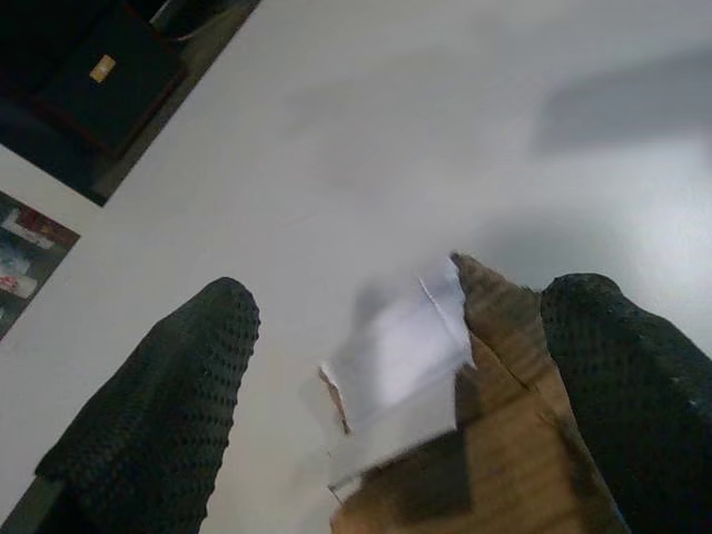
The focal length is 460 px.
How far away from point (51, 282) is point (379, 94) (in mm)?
388

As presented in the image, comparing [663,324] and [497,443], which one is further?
[497,443]

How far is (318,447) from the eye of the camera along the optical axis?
0.613 ft

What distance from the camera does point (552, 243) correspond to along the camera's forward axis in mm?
177

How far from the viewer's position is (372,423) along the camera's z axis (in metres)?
0.173

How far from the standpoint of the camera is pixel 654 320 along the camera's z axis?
0.074 metres

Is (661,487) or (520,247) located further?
(520,247)

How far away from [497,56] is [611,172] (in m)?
0.111

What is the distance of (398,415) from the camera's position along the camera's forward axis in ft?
0.545

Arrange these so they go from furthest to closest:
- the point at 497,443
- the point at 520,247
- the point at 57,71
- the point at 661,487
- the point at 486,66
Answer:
the point at 57,71, the point at 486,66, the point at 520,247, the point at 497,443, the point at 661,487

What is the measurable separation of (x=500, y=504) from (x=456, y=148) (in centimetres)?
16.7

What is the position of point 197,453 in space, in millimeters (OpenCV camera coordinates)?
(-25, 28, 70)

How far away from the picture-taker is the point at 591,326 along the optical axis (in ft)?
0.267

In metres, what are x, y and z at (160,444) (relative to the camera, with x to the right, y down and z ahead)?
(-0.026, 0.023, 0.061)

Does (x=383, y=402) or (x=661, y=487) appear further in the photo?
(x=383, y=402)

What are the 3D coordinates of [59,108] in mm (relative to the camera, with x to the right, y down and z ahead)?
(-524, -288, 793)

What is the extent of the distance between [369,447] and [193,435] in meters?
0.110

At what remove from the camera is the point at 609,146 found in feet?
0.606

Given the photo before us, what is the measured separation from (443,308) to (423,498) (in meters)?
0.073

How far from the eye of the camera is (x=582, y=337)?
84 millimetres

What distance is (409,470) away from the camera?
151 millimetres

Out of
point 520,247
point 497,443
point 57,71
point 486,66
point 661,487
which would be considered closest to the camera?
point 661,487

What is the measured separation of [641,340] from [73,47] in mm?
981
